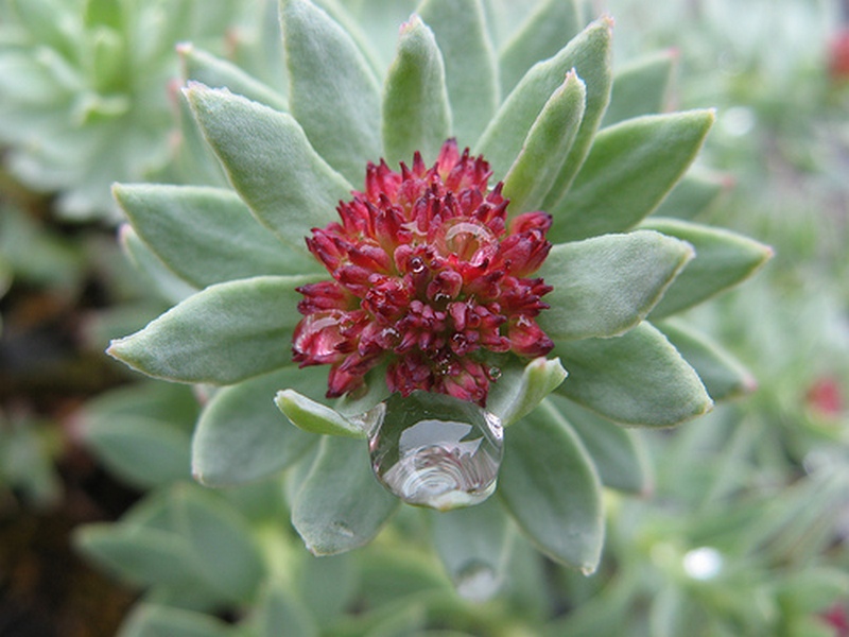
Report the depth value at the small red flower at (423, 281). 3.1in from the camera.
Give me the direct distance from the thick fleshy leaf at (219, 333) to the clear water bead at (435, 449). Just about 0.7in.
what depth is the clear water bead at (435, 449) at Approximately 3.0in.
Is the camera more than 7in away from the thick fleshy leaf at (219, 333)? no
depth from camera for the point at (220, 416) About 3.5in.
